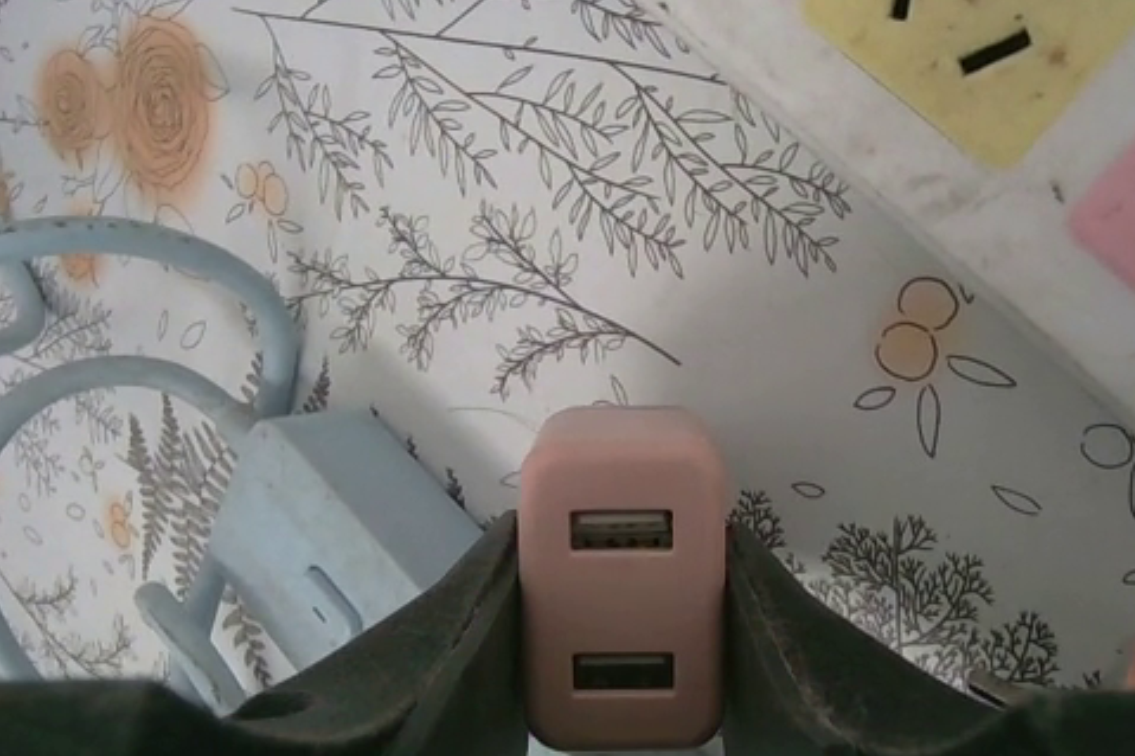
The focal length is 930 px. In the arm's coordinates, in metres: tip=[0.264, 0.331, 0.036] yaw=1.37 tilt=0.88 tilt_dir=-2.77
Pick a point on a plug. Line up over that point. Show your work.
Plug: at (621, 484)
Spot straight below the gripper: (703, 508)
Gap right in the picture ~ 0.018 m, after correcting for the viewing angle (in raw pixels, the point is left of the landing spot)
Gap up in the picture ~ 0.017 m
Picture right, in the arm's axes = (cos(yaw), sin(yaw)) = (cos(1.37), sin(1.37)) = (0.199, 0.980)
Picture up, in the arm's axes = (-sin(yaw), cos(yaw)) = (-0.980, 0.199)
Move = gap right * picture right + gap up * picture up = 0.018 * (0.199, 0.980) + 0.017 * (-0.980, 0.199) = (-0.013, 0.021) m
Target = tip + move = (0.264, 0.331) + (-0.013, 0.021) = (0.251, 0.352) m
Distance to move = sqrt((-0.013)**2 + 0.021**2) = 0.025 m
Lined up before moving (within 0.02 m)? 0.025 >= 0.02, so no
